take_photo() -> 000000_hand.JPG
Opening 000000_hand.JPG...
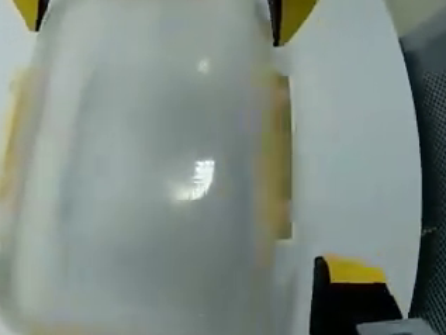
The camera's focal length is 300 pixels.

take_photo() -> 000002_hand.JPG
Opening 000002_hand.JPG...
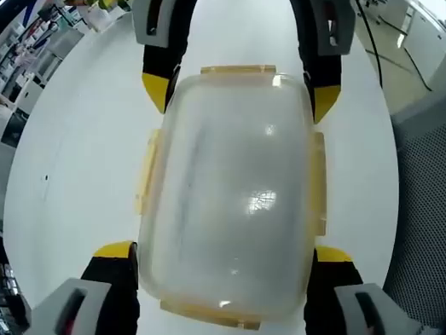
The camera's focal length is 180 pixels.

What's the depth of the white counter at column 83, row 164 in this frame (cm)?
23.0

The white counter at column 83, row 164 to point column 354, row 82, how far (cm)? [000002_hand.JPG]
43.4

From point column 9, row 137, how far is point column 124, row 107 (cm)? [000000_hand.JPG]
9.0

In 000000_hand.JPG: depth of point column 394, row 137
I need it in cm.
19.6

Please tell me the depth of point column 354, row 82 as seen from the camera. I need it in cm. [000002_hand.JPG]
18.5

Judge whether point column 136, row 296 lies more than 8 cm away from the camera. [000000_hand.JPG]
yes

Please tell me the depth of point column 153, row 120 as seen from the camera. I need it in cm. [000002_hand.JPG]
22.1

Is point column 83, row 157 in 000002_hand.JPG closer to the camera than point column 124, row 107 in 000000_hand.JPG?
no

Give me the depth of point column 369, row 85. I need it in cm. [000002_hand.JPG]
17.9

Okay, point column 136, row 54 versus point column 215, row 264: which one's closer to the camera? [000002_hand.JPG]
point column 215, row 264

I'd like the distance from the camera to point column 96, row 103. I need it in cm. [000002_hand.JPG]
27.2

